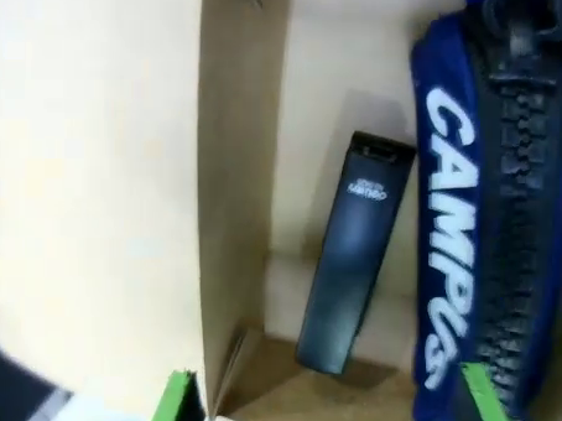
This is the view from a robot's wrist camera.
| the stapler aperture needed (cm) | 3.0 |
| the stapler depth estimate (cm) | 21.4 |
